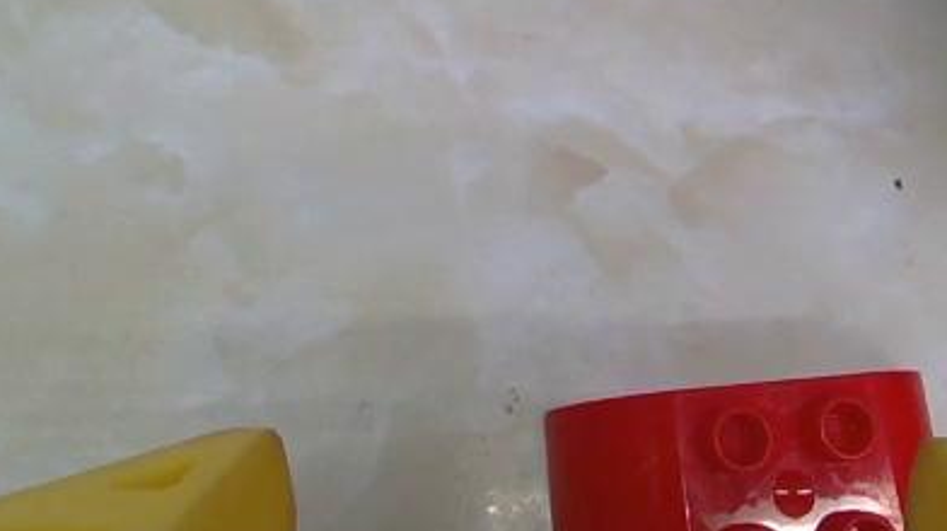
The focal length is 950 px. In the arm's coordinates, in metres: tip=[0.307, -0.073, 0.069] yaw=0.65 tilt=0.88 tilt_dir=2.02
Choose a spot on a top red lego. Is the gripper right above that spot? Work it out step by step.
Top red lego: at (730, 503)
Where the gripper would land: (512, 502)
Error right in the picture ≈ 0.028 m
Error up in the picture ≈ 0.000 m
Picture right, in the arm's axes = (cos(yaw), sin(yaw)) = (cos(0.65), sin(0.65)) = (0.796, 0.605)
Picture up, in the arm's axes = (-sin(yaw), cos(yaw)) = (-0.605, 0.796)
Move = error right × picture right + error up × picture up = 0.028 × (0.796, 0.605) + 0.000 × (-0.605, 0.796) = (0.022, 0.017) m
Target = tip + move = (0.307, -0.073) + (0.022, 0.017) = (0.329, -0.056) m
Length of the move = √(0.022² + 0.017²) = 0.028 m
Lined up (within 0.02 m)? 0.028 ≥ 0.02, so no
